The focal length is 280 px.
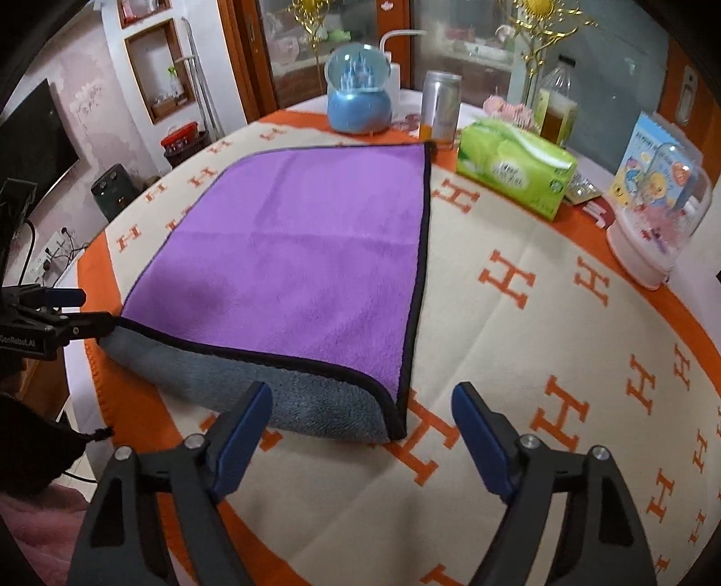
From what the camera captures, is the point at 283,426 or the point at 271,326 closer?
the point at 283,426

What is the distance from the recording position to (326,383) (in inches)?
5.82

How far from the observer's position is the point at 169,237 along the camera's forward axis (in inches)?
10.52

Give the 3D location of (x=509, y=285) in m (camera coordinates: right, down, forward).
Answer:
(0.124, -0.021, 0.206)

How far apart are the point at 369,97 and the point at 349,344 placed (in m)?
0.354

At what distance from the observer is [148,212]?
0.318m

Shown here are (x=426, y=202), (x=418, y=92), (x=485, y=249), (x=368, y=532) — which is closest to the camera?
(x=368, y=532)

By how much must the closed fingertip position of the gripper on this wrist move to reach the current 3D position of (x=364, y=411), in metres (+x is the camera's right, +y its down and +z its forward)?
(0.000, 0.018, 0.012)

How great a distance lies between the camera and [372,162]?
30.3 cm

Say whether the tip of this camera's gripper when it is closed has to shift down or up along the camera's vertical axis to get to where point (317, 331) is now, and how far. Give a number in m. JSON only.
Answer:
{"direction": "up", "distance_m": 0.021}

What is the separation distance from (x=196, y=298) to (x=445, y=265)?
0.714 ft

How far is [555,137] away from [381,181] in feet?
1.126

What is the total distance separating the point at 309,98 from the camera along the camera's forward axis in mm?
851

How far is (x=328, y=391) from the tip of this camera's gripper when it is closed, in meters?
0.028

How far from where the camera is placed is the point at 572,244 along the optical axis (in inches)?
9.05

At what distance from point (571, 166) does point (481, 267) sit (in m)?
0.173

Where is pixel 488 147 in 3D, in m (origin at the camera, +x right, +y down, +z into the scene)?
(0.139, -0.178, 0.240)

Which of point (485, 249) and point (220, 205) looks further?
point (220, 205)

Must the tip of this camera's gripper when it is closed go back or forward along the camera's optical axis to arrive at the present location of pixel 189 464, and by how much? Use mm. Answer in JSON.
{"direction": "back", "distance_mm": 72}

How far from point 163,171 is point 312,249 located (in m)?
1.622

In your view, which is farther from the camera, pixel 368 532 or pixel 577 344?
pixel 577 344

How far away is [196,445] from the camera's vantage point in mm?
65

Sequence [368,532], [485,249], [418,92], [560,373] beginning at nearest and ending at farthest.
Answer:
1. [368,532]
2. [560,373]
3. [485,249]
4. [418,92]

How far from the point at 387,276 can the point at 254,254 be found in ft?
0.401

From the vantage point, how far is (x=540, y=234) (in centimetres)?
23.7

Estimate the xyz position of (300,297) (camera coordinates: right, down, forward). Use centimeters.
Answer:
(-4.7, -1.0, 20.6)

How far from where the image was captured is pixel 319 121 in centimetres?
41.7
